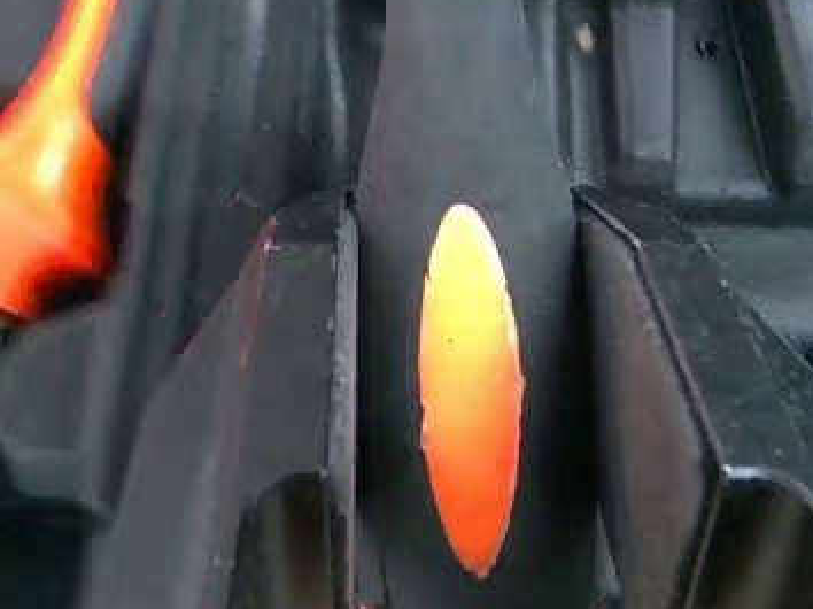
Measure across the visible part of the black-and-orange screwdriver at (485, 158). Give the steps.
Physical size: about 1.8 cm
Opposite edges: (363, 160), (556, 157)
Size in the image = sqrt((556 - 363)^2 + (160 - 157)^2) = 193 px
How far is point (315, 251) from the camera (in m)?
0.077
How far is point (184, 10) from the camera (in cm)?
12.7
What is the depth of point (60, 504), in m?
0.109
